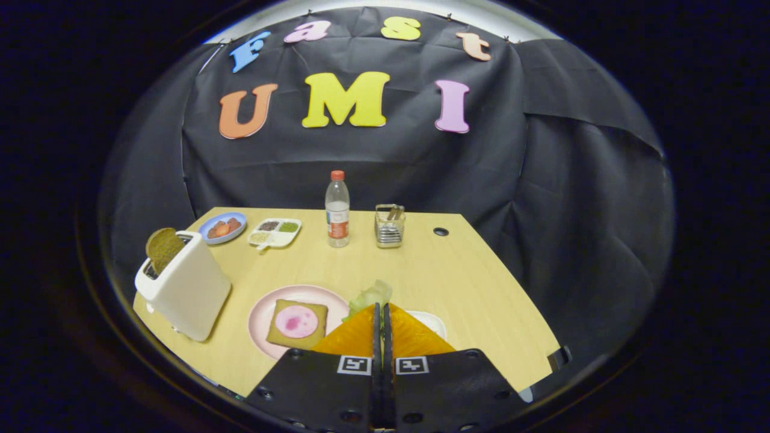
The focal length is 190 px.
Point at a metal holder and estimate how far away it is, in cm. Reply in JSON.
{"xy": [389, 227], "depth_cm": 54.8}
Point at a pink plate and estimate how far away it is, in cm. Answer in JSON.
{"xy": [258, 319], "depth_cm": 25.7}
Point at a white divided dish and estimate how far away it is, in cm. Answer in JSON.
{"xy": [275, 232], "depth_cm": 54.6}
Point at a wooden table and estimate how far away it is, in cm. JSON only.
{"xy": [481, 288], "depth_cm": 41.2}
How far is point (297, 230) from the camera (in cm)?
57.5
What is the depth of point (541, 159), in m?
0.654
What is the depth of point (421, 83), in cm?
63.1
